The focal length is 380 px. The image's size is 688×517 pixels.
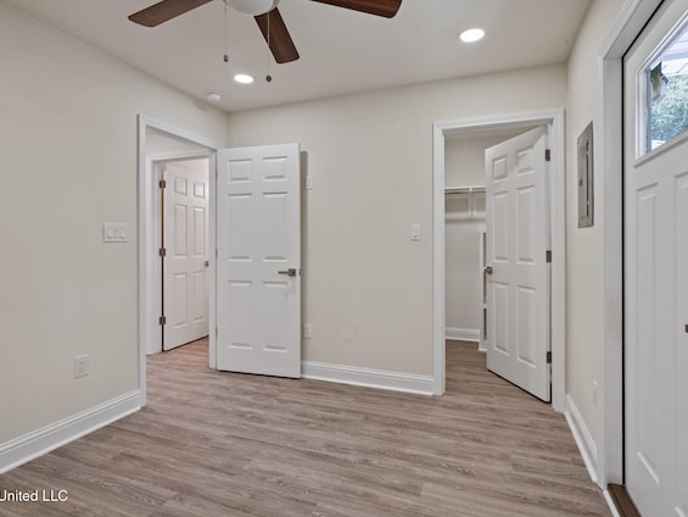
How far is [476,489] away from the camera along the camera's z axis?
71.1 inches

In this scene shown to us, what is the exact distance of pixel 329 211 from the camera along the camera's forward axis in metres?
3.33

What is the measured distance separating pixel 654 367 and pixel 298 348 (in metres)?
2.50

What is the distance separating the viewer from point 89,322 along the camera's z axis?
248 cm

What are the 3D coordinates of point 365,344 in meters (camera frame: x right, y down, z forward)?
(0.18, 0.72, 3.22)

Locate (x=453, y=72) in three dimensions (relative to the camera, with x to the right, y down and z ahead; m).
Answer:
(0.82, -1.39, 2.86)

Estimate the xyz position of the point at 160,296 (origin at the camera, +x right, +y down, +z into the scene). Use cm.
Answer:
(-204, 42, 431)

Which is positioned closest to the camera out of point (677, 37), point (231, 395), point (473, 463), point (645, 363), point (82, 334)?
point (677, 37)

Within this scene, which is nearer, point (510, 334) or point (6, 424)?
point (6, 424)

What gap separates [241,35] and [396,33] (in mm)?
950

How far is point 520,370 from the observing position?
3077 mm

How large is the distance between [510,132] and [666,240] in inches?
126

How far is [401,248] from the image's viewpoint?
10.2 ft

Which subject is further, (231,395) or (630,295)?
(231,395)

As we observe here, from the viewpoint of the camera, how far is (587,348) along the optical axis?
2.12m

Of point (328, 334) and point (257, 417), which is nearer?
point (257, 417)

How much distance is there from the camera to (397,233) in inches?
123

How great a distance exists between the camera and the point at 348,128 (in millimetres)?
3267

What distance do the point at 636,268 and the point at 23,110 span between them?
10.3 feet

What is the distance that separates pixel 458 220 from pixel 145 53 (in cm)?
367

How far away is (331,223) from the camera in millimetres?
3329

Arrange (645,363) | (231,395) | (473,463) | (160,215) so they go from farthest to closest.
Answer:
(160,215), (231,395), (473,463), (645,363)

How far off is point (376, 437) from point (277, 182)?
219 cm
